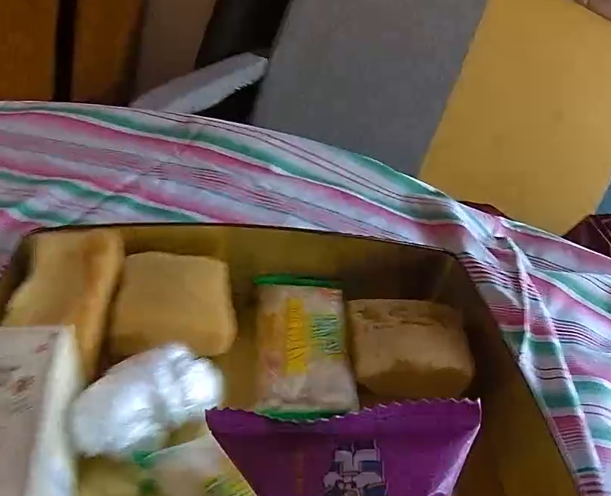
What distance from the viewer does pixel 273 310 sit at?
10.60 inches

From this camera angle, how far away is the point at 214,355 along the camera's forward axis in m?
0.241

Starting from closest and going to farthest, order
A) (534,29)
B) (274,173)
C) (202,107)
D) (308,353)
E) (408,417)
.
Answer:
(408,417) → (308,353) → (274,173) → (202,107) → (534,29)

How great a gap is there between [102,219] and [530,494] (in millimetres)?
350

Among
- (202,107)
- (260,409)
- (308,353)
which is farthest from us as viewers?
(202,107)

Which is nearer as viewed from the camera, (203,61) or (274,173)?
(274,173)

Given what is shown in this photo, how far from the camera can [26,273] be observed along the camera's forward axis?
23.1 centimetres

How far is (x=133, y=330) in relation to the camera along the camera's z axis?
0.226 metres

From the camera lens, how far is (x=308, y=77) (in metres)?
0.945

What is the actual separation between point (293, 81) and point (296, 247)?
0.756m

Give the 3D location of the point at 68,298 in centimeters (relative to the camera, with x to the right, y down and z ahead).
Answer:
(-12.1, 1.8, 21.6)

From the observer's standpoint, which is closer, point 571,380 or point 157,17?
point 571,380

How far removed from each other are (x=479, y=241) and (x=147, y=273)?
29.3 centimetres

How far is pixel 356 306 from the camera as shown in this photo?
276 mm

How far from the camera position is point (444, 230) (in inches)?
16.46

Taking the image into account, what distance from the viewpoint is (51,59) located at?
0.923 meters

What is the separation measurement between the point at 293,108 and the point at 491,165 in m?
0.421

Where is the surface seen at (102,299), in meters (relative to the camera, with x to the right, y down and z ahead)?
(-0.103, 0.021, 0.223)

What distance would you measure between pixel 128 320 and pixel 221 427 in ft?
0.501

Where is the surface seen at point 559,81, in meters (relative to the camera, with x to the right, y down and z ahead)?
(0.490, -0.375, 0.813)

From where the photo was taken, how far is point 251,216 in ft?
1.257

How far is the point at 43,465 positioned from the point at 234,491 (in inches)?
2.89

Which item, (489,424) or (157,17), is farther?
(157,17)
